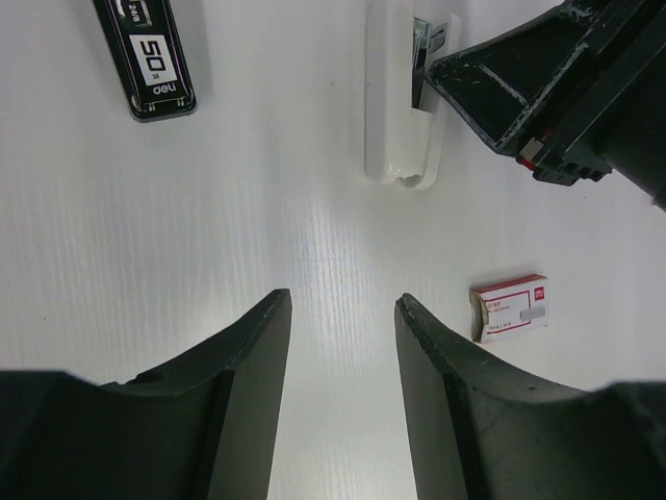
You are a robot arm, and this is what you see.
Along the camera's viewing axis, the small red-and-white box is 12 inches out.
